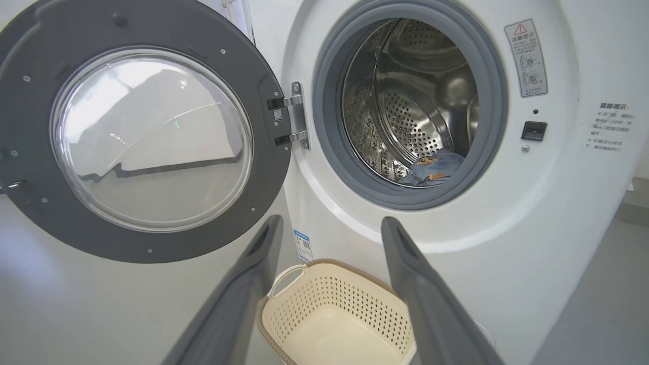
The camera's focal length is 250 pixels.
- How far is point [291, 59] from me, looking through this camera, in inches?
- Estimated at 18.4 inches.
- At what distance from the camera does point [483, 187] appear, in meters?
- Around 0.338 meters.
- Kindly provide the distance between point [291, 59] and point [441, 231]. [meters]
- Straight line: 0.407 meters.
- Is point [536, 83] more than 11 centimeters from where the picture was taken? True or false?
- true
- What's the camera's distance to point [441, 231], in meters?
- Its depth is about 0.409 meters.
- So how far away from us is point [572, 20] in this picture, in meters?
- 0.211 meters or so.
